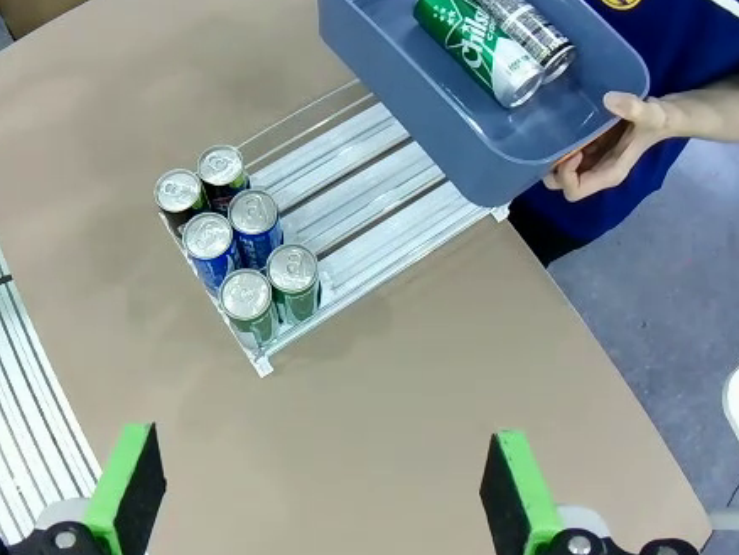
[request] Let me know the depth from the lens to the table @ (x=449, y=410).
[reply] Looks like 27.4 inches.
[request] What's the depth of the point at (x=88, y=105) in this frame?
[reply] Close to 31.6 inches.
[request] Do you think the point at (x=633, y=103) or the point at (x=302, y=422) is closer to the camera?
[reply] I'd say the point at (x=633, y=103).
